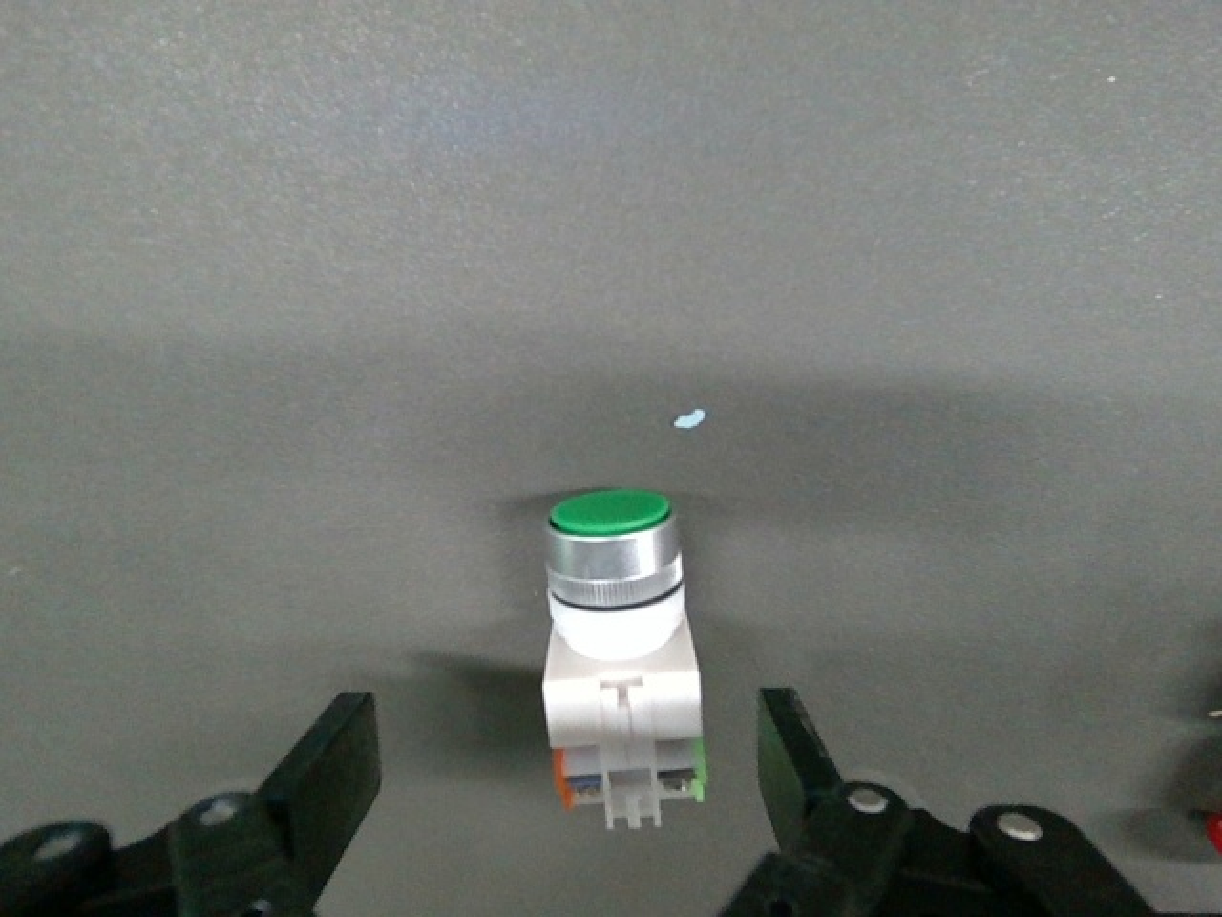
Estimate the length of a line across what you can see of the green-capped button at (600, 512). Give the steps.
Physical size ≈ 2.4 cm
Endpoints: (552, 512), (669, 512)
Size in the image = 669 - 552 = 117 px
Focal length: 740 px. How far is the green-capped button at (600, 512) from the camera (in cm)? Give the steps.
Distance = focal length × physical size / size in the image = 740 × 2.4 / 117 = 15.2 cm
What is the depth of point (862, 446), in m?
0.17
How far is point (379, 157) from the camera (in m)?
0.15
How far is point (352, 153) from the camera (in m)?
0.15
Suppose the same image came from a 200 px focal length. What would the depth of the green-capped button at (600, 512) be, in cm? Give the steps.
Distance = focal length × physical size / size in the image = 200 × 2.4 / 117 = 4.1 cm
